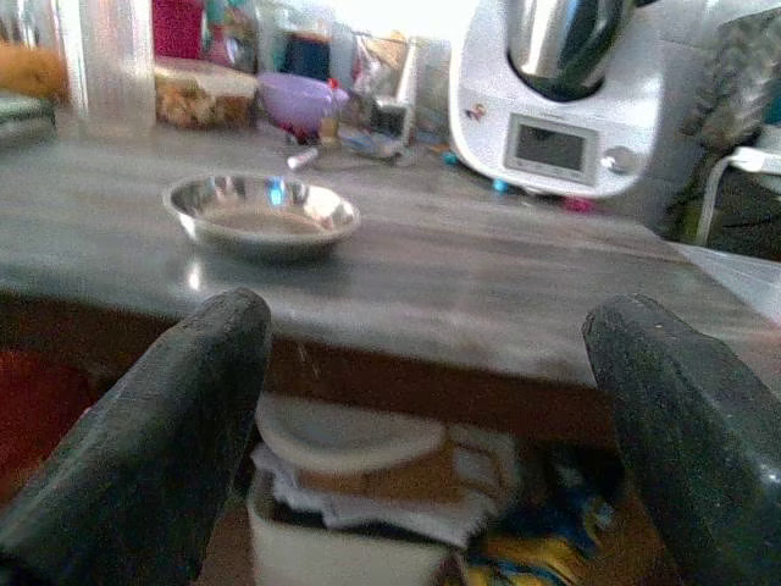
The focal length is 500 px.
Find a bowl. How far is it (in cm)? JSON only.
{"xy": [259, 216], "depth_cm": 38.8}
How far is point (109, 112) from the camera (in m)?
0.514
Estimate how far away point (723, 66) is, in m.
0.751
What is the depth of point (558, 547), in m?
0.690
